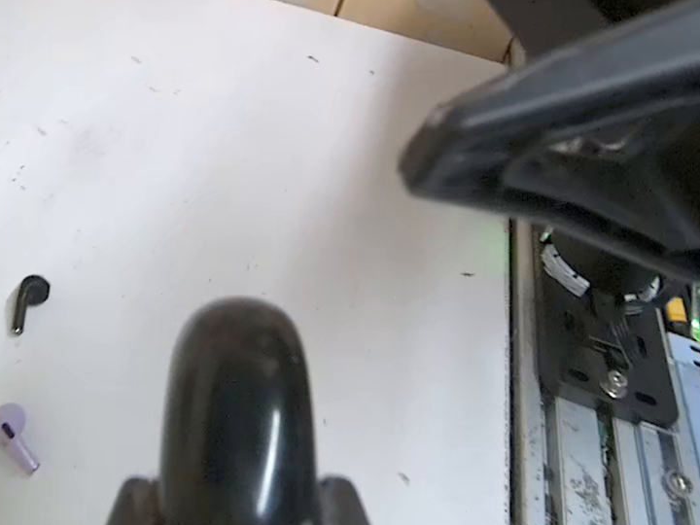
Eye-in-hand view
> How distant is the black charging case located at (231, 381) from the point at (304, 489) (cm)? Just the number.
1.5
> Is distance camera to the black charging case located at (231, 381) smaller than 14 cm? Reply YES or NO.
YES
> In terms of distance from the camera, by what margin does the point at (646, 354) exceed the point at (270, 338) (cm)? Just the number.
32.9
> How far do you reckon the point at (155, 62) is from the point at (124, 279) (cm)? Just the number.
22.4
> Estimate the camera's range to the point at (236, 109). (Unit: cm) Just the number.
50.3
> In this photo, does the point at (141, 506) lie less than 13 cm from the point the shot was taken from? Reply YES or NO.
YES
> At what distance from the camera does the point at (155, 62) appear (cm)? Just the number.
51.7
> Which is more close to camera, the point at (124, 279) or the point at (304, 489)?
point at (304, 489)
